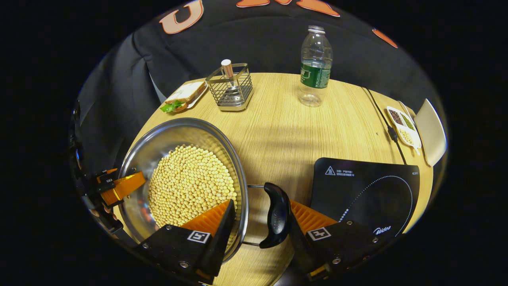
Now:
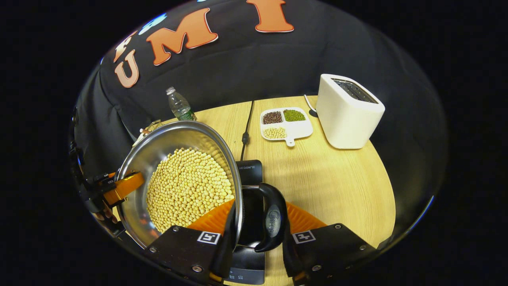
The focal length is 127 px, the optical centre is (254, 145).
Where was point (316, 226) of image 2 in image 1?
on the gripper
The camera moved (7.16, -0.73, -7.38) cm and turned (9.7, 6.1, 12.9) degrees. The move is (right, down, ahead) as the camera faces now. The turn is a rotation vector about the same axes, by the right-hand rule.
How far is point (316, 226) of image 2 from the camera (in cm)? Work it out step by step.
Match in image 1: it moves with the camera, so can't triangulate
Depth by eye ≈ 7.4 cm
